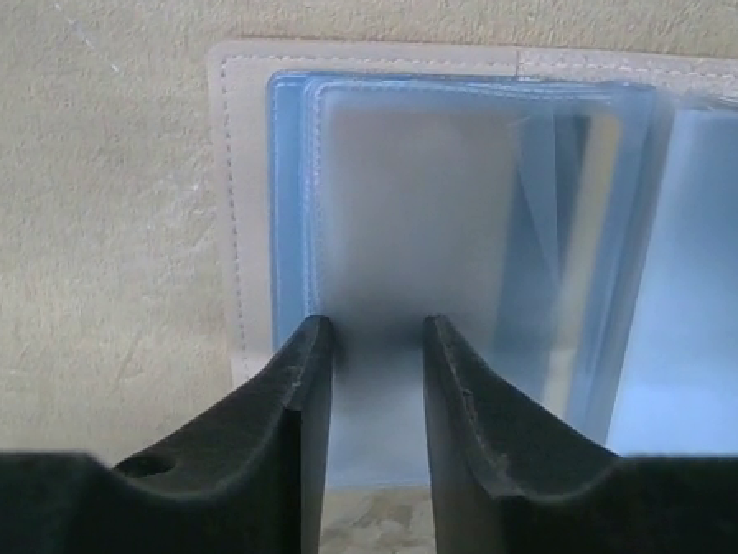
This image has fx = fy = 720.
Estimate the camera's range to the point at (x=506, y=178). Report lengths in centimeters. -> 14.5
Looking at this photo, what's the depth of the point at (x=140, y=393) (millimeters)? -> 179
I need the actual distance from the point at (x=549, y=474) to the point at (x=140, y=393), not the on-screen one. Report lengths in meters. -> 0.131
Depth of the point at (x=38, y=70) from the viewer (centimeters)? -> 14.3
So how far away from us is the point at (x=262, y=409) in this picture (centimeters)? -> 9.4
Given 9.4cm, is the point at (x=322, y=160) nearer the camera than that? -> no
